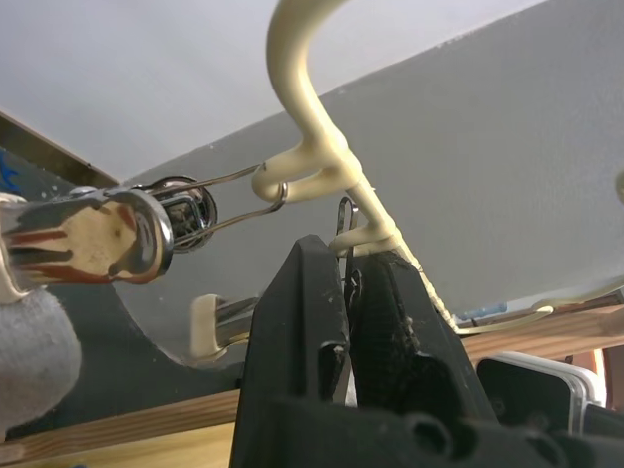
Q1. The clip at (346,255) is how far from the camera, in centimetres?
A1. 8.6

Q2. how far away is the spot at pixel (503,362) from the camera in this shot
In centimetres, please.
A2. 17.7

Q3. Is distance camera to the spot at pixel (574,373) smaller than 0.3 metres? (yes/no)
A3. yes

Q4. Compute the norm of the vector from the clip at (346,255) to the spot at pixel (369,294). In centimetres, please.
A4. 1.2

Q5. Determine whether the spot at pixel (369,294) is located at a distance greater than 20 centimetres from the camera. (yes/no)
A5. no

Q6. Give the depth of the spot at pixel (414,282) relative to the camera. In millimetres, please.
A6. 74

